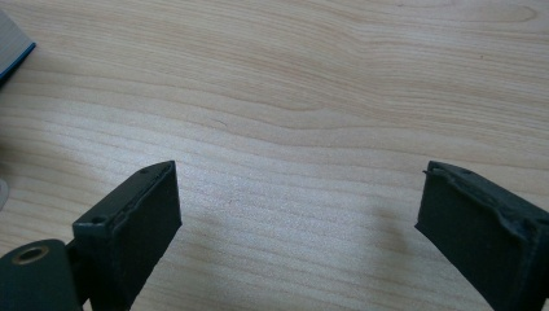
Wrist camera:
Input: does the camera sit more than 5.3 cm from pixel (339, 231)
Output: Yes
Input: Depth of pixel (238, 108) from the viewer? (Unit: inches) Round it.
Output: ~5 in
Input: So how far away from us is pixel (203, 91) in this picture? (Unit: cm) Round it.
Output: ~14 cm
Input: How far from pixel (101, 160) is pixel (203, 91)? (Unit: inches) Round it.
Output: ~2 in
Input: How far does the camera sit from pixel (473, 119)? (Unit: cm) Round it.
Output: ~13 cm
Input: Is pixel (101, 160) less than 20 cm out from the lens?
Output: Yes
